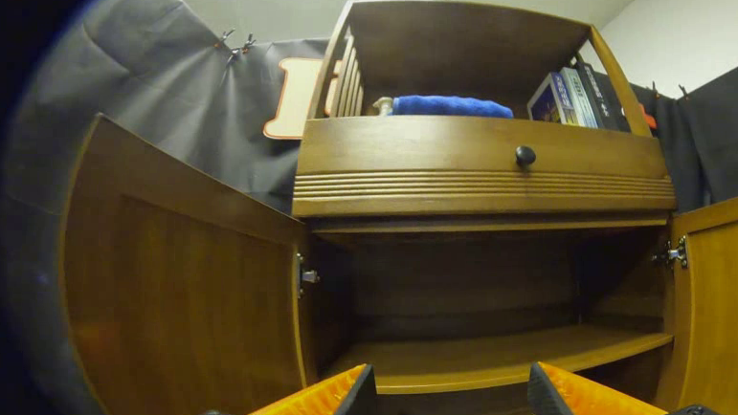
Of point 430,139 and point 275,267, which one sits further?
point 430,139

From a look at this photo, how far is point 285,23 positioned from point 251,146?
5.354ft

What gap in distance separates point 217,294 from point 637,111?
654 mm

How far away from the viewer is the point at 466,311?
1.980ft

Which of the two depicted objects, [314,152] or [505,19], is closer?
[314,152]

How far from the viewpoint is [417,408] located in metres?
0.586

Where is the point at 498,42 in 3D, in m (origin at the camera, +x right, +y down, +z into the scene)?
(0.278, -0.467, 0.596)

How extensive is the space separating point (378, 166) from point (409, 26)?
0.502 metres

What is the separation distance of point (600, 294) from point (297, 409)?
651 millimetres

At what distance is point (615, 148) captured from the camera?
0.324 meters

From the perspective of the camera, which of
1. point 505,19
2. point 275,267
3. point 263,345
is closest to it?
point 263,345

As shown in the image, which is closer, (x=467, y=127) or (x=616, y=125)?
(x=467, y=127)

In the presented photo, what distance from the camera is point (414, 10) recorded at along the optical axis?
55.6cm

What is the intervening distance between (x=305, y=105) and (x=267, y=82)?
17.3 cm

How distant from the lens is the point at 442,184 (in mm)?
331

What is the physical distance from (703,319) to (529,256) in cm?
43.9

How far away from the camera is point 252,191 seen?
73.8 centimetres

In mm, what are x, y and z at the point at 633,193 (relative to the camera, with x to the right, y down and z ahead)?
(347, -29, 297)

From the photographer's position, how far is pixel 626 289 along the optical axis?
39.3 centimetres

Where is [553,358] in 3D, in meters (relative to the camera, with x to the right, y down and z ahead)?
(0.247, 0.245, 0.323)

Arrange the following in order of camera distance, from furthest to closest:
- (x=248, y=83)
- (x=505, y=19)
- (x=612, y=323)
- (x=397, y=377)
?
(x=248, y=83)
(x=505, y=19)
(x=612, y=323)
(x=397, y=377)

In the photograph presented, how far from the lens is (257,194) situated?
73.8 centimetres

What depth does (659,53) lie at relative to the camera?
847 mm
